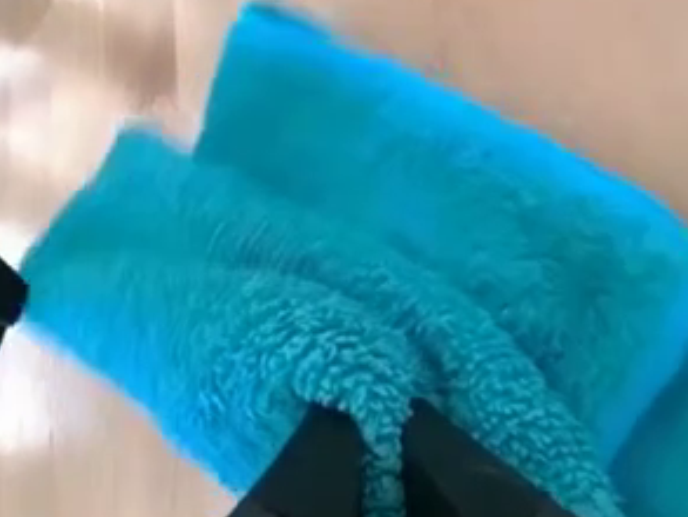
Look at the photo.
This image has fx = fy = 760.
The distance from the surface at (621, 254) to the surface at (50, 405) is 21.6 cm.
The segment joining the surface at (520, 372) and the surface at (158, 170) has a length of 10.7 cm.
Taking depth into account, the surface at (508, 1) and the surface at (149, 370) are 9.6 cm apart.
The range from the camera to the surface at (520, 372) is 10.9 cm.
